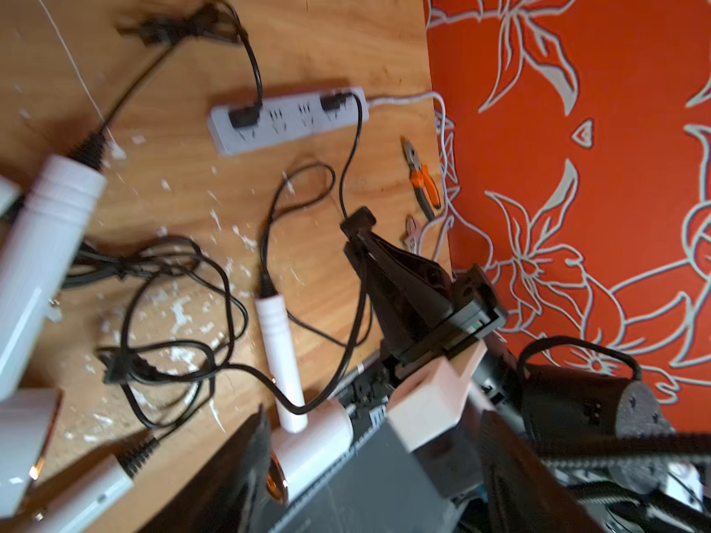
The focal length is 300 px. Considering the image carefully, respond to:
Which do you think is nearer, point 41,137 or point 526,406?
point 526,406

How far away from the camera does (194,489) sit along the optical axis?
69 mm

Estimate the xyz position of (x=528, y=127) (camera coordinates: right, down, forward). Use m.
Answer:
(0.340, -0.255, 0.560)

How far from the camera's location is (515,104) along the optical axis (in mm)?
564

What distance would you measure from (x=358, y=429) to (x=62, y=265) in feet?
1.462

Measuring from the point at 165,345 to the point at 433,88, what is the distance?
69.2 centimetres

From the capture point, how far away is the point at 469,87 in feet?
2.020

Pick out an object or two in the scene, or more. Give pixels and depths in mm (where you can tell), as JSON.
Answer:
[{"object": "black cord", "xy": [350, 160]}, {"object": "power strip", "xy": [287, 120], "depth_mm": 364}]

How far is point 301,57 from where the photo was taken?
0.398m

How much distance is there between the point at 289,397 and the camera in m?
0.381

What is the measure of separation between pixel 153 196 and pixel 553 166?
0.639 m

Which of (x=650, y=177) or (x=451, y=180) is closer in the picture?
(x=650, y=177)

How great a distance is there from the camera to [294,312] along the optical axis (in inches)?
16.62

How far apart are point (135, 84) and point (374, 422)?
0.552 meters

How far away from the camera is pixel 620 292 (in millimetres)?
529

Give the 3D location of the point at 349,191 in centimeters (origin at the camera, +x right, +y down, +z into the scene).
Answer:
(-0.8, -11.2, 47.0)

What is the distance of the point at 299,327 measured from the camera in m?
0.429

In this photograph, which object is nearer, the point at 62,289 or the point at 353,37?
the point at 62,289
